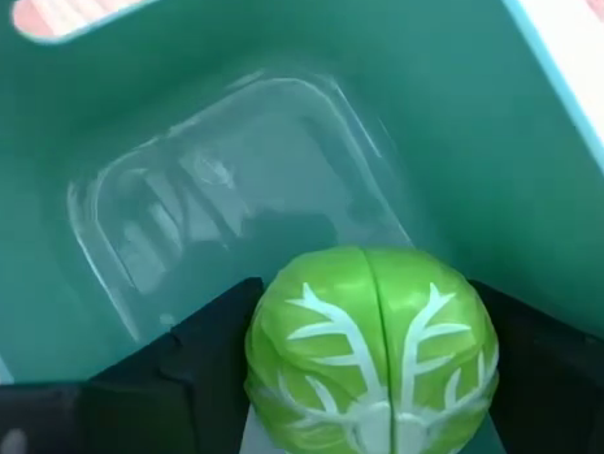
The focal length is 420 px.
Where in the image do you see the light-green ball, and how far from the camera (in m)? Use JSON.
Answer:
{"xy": [373, 353], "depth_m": 0.071}

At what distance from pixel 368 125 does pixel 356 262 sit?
0.168ft

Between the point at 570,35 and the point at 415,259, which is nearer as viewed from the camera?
the point at 415,259

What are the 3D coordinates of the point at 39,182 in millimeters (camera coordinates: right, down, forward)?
(-66, -11, 110)

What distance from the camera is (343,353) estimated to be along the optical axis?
0.07m

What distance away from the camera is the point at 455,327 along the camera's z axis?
2.87 inches

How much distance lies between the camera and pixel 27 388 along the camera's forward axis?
3.8 centimetres

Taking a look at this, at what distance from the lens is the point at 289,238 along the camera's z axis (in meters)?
0.12

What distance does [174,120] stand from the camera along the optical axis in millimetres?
117

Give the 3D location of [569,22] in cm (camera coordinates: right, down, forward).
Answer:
(8.4, -6.4, 12.5)

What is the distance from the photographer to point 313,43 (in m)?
0.12

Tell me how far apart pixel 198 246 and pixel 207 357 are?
50mm

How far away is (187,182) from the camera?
11.6 centimetres

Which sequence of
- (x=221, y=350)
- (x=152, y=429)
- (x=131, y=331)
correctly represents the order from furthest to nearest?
(x=131, y=331) → (x=221, y=350) → (x=152, y=429)

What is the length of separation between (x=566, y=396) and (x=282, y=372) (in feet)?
0.15

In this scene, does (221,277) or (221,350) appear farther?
(221,277)

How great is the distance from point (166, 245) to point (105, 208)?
0.02 m

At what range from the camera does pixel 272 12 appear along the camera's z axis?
0.11m
